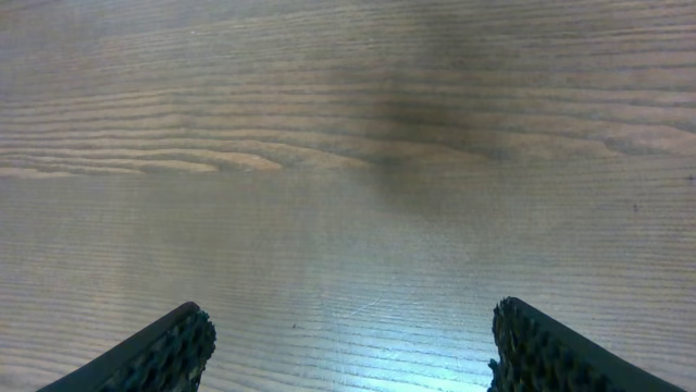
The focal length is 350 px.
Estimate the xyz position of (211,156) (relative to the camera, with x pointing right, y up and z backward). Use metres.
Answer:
(-0.121, 0.035, -0.307)

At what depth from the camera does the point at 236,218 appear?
294 millimetres

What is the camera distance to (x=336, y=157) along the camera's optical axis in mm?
284

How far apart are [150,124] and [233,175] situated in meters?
0.102

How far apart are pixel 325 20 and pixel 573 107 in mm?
208

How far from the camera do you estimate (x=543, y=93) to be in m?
0.258

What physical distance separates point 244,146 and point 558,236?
252 mm

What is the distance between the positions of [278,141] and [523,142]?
19.0 cm

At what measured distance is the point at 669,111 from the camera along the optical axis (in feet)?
0.784

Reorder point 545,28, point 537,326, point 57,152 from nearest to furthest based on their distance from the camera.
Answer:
point 537,326 < point 545,28 < point 57,152

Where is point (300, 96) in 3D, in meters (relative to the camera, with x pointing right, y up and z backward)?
(-0.042, 0.084, -0.298)

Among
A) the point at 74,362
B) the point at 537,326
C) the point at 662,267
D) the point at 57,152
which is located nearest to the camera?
the point at 537,326

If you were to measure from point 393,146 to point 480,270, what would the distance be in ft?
0.366

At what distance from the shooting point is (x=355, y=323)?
26.3cm

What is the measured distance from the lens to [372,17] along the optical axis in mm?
294

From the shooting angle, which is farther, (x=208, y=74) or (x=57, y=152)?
(x=57, y=152)

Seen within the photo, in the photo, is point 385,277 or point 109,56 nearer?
point 385,277

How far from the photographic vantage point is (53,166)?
34.3 cm

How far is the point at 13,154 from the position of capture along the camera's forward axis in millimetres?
355

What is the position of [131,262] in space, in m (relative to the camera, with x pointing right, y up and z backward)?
(-0.194, -0.059, -0.310)

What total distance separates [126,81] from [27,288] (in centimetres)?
21.6

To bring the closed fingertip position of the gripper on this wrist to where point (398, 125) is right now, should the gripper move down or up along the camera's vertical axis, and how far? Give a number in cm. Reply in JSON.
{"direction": "up", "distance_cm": 8.9}

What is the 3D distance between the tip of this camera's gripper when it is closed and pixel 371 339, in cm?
17.9

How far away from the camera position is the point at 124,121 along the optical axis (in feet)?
1.090

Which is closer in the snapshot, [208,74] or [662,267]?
[662,267]

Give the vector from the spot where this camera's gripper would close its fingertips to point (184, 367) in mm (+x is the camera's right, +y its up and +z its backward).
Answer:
(-38, -7, 12)

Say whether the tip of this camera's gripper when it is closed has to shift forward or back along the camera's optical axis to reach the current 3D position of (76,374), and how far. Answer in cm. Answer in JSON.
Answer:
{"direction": "back", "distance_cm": 3.6}
